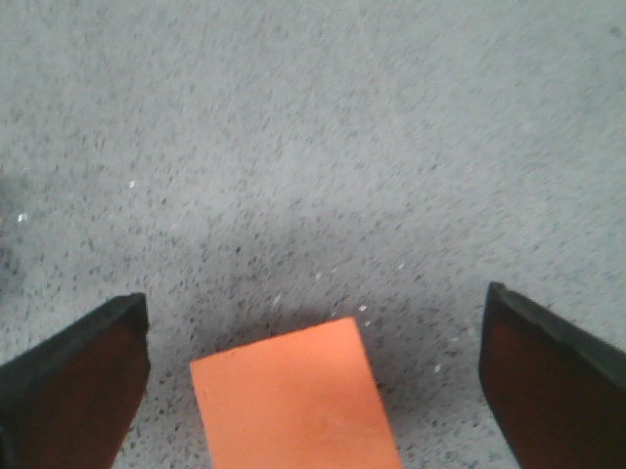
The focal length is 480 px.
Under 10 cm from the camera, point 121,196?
No

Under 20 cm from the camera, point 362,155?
No

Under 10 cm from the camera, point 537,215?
No

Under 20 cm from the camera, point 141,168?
No

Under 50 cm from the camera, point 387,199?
Yes

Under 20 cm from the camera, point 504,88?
No

